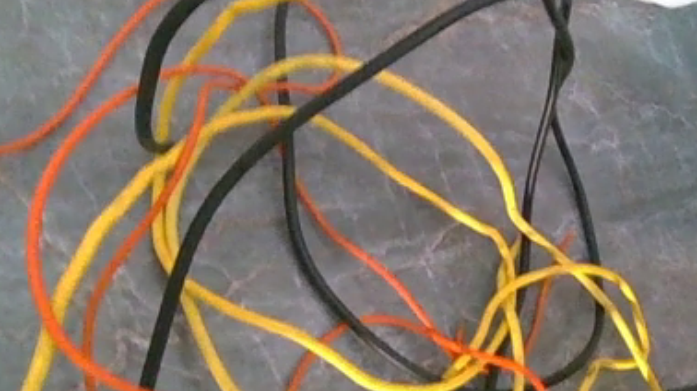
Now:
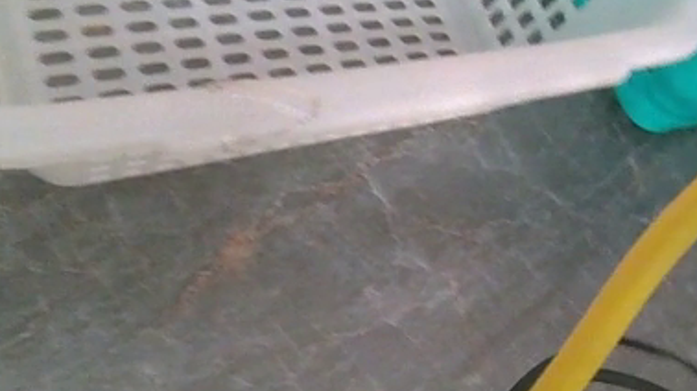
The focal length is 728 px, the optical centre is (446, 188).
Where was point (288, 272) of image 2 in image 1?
[482, 60]
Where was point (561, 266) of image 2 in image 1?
out of view
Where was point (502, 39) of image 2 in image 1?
out of view
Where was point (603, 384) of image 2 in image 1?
out of view
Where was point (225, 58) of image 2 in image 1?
out of view
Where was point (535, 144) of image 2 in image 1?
out of view
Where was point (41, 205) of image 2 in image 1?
out of view
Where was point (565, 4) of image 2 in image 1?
out of view
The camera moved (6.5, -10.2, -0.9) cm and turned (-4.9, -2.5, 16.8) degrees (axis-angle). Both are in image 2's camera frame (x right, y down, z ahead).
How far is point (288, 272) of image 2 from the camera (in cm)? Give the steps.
Match in image 1: (482, 60)
Lens distortion: small
With the camera's turn undone = (482, 60) rotated by (4.9, 2.5, -16.8) degrees = (466, -15)
Disparity in y = -15 − 272 = -287 px
Pixels from centre = -15 − 188 = -203 px
Depth = (focal length × move down − pixels from centre × move ahead) ÷ disparity = (728 × (-10.2) − (-203) × (-0.9)) ÷ (-287) = (-7425.6 − 182.7) ÷ (-287) = -7608.3 ÷ (-287) = 26.5 cm
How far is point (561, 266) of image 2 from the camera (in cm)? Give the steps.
Match in image 1: out of view, so can't triangulate
Estimated depth ≈ 31.6 cm
